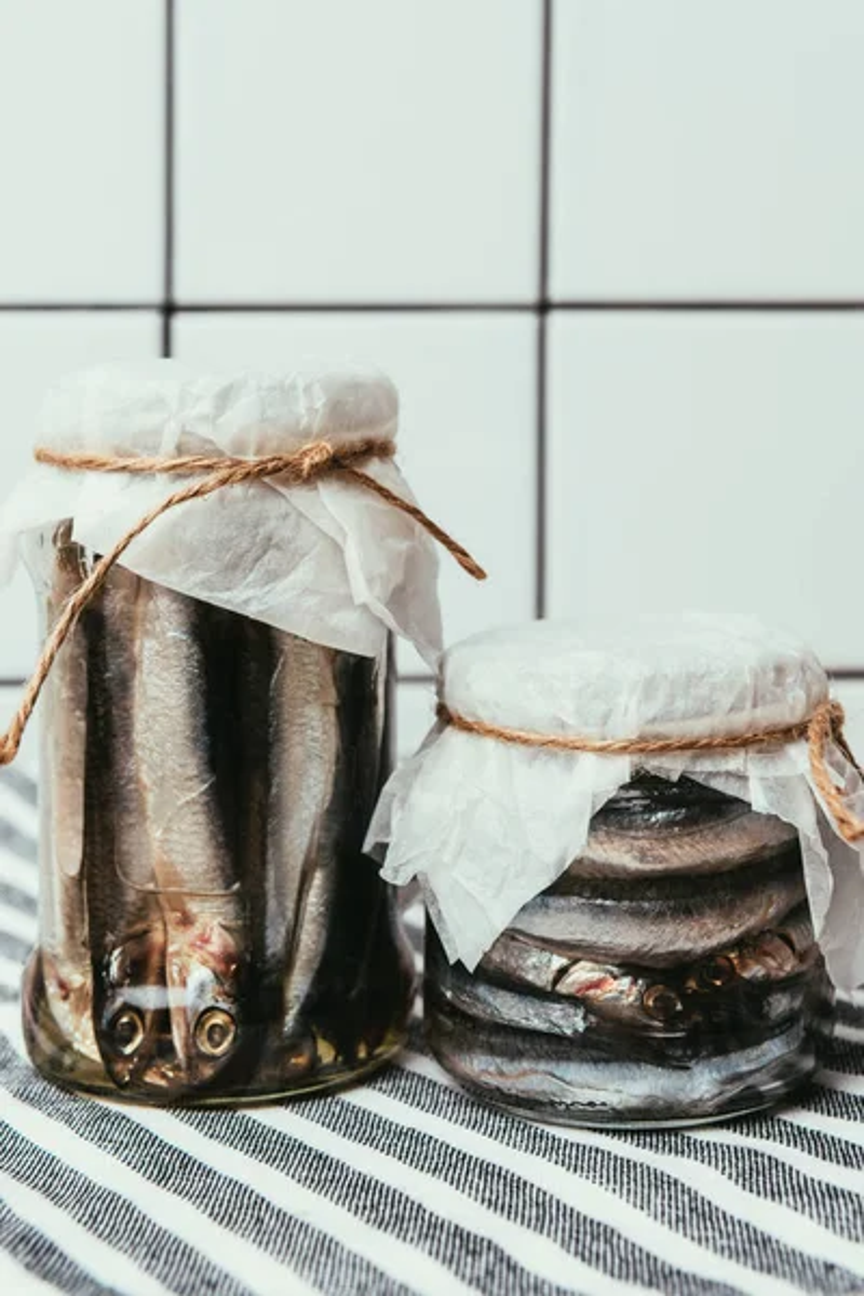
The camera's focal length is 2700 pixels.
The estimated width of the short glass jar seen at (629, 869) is 0.111 m.
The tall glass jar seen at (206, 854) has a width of 0.080 m.
